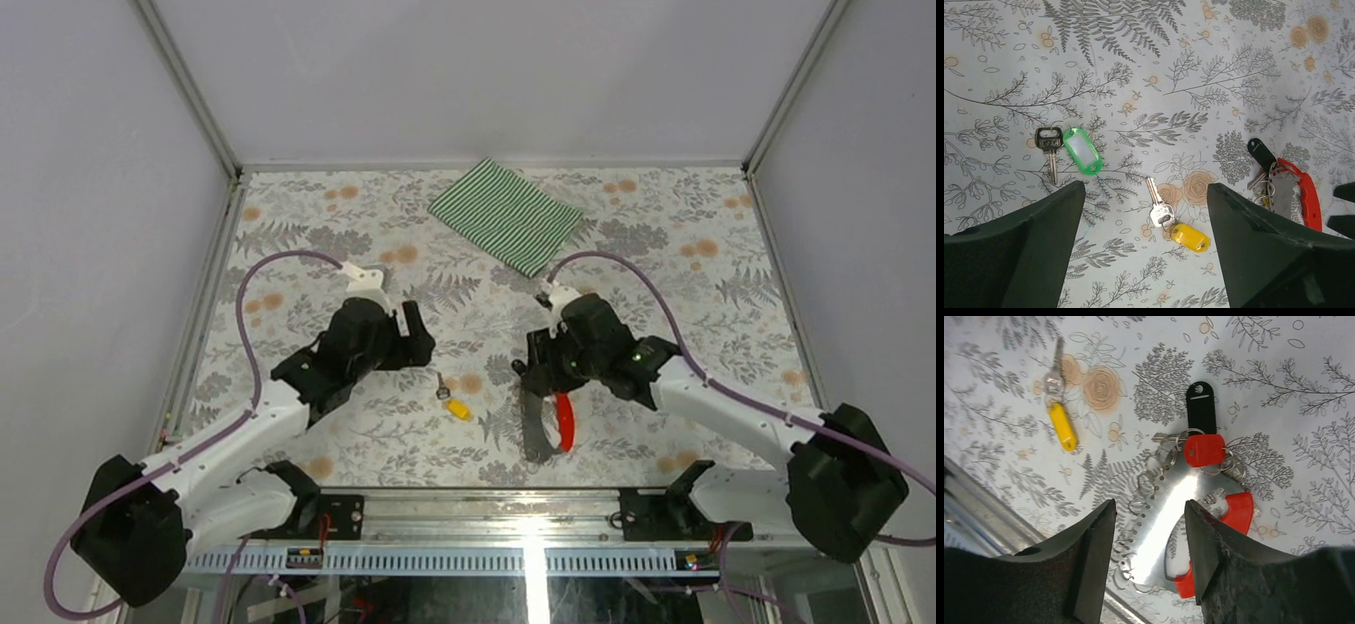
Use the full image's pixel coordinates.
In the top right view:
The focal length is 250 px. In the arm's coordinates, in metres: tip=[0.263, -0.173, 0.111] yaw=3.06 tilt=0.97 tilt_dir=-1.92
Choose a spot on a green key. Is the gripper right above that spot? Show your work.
Green key: at (1082, 151)
Going straight down, the gripper lands at: (1108, 180)
Error right in the picture ~ -0.026 m
Error up in the picture ~ 0.028 m
Picture right, in the arm's axes = (cos(yaw), sin(yaw)) = (cos(3.06), sin(3.06)) = (-0.997, 0.082)
Picture up, in the arm's axes = (-sin(yaw), cos(yaw)) = (-0.082, -0.997)
Move = error right * picture right + error up * picture up = -0.026 * (-0.997, 0.082) + 0.028 * (-0.082, -0.997) = (0.024, -0.030) m
Goal = tip + move = (0.263, -0.173) + (0.024, -0.030) = (0.287, -0.203) m
Length of the move = sqrt(0.024**2 + (-0.030)**2) = 0.038 m
Lined up (within 0.02 m)? 0.038 >= 0.02, so no
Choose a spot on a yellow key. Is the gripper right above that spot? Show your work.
Yellow key: at (1191, 236)
Going straight down, the gripper lands at: (1108, 180)
Error right in the picture ~ 0.087 m
Error up in the picture ~ -0.060 m
Picture right, in the arm's axes = (cos(yaw), sin(yaw)) = (cos(3.06), sin(3.06)) = (-0.997, 0.082)
Picture up, in the arm's axes = (-sin(yaw), cos(yaw)) = (-0.082, -0.997)
Move = error right * picture right + error up * picture up = 0.087 * (-0.997, 0.082) + (-0.060) * (-0.082, -0.997) = (-0.082, 0.067) m
Goal = tip + move = (0.263, -0.173) + (-0.082, 0.067) = (0.181, -0.106) m
Length of the move = sqrt((-0.082)**2 + 0.067**2) = 0.106 m
Lined up (within 0.02 m)? 0.106 >= 0.02, so no
